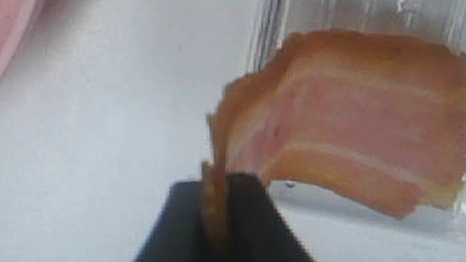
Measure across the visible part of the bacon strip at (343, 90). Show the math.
True size ≈ 4.2 cm
Endpoints: (334, 190), (349, 33)
Size in pixels = sqrt((349 - 334)^2 + (190 - 33)^2) = 158 px
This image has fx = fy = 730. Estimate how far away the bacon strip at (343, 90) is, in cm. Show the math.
Depth = focal length * true size / size in pixels = 730 * 4.2 / 158 = 19.4 cm
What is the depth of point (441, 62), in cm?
18.6
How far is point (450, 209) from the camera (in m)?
0.203
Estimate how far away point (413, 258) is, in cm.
21.1
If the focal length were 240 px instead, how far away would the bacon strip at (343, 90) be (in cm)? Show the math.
Depth = focal length * true size / size in pixels = 240 * 4.2 / 158 = 6.4 cm
